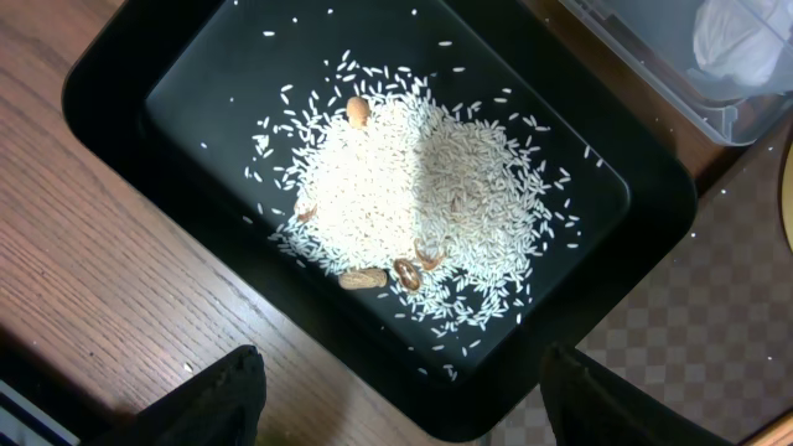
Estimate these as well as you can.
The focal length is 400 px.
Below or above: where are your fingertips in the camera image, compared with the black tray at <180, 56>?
Below.
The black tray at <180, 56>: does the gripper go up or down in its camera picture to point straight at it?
Up.
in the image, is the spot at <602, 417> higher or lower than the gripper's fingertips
Lower.
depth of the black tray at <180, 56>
Approximately 8.7 in.
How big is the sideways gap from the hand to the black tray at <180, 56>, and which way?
Left: 4.7 in.
